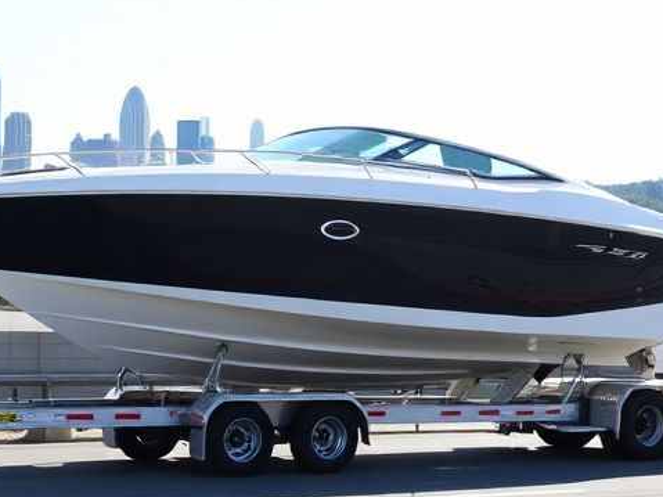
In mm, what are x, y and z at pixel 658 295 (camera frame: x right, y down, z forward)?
(3981, 574, 15641)

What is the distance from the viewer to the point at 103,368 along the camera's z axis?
2249 centimetres

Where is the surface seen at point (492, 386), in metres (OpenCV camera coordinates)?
(1.98, 1.71, 15.79)

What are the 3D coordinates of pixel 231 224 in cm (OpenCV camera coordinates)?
(-99, -23, 1266)

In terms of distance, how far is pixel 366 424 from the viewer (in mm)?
13228

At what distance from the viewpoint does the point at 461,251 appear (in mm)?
13700

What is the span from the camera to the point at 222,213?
12.6 meters

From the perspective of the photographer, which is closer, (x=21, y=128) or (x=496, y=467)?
(x=496, y=467)

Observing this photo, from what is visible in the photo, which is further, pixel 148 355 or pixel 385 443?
pixel 385 443

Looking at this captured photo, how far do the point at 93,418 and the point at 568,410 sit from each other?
583cm

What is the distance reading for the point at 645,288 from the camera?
15473mm

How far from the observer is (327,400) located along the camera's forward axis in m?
13.0

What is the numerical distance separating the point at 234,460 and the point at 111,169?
10.3ft

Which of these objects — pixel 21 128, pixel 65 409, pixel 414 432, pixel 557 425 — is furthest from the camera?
pixel 21 128

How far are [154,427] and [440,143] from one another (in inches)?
174

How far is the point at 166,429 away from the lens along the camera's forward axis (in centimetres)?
1371

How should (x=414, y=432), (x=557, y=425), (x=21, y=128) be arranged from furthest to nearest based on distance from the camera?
(x=21, y=128)
(x=414, y=432)
(x=557, y=425)

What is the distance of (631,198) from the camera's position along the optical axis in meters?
17.1

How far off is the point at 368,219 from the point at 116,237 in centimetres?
259

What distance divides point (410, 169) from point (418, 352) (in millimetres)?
2070

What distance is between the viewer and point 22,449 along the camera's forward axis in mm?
15464

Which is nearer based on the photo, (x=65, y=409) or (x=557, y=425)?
(x=65, y=409)

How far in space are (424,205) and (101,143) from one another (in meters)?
3.46
